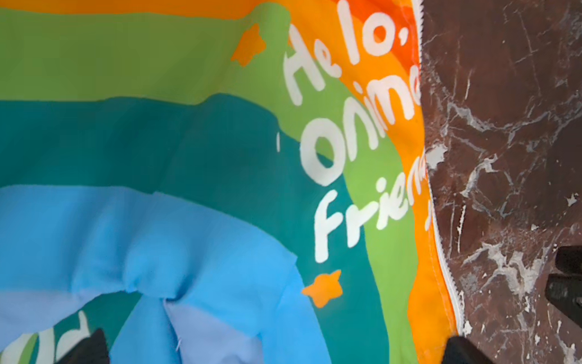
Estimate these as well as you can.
I want to know how far pixel (414, 271) is from the camera. I need it in millimeters.
235mm.
Check which of pixel (567, 227) and pixel (64, 8) is farther from the camera.
Pixel (567, 227).
What is the distance between the camera and pixel (125, 261) (millimeters)?
134mm.
